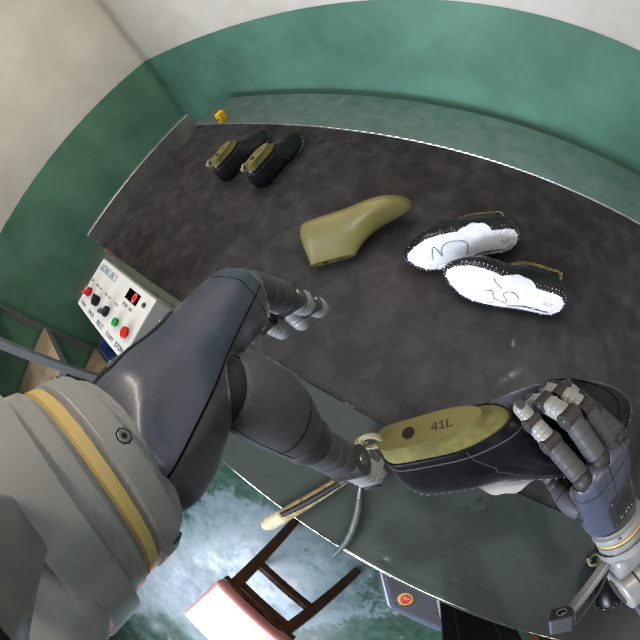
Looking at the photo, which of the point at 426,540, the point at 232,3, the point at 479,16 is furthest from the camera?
the point at 232,3

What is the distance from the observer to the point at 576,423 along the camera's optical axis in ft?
0.58

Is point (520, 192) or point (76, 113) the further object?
point (76, 113)

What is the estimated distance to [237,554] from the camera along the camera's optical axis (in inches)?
42.44

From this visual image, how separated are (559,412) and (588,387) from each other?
7.9 centimetres

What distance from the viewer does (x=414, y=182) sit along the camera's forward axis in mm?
656

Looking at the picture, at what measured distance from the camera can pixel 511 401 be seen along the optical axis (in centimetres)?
25.0

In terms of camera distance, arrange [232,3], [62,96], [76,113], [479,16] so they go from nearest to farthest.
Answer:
[479,16], [232,3], [62,96], [76,113]

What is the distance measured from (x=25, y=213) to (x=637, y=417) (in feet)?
7.35

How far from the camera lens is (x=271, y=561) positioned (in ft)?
3.39

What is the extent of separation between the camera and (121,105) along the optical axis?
1.18 m

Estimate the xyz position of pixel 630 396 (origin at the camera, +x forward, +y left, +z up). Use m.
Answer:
(0.360, -0.556, -0.137)

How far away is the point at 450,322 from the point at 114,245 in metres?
1.10

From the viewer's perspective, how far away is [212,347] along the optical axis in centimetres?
9.2

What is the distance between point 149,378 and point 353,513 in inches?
19.62

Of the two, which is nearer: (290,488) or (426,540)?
(426,540)

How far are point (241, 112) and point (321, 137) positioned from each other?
474 mm

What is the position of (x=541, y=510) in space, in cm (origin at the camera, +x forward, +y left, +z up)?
(35.6, -35.7, -30.7)

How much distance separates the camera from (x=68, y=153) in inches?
42.46

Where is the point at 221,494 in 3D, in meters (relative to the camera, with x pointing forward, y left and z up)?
(1.203, 0.434, -0.769)

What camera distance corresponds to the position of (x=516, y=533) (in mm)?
357

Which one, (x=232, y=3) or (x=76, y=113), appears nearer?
(x=232, y=3)

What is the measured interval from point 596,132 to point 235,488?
1.81 meters
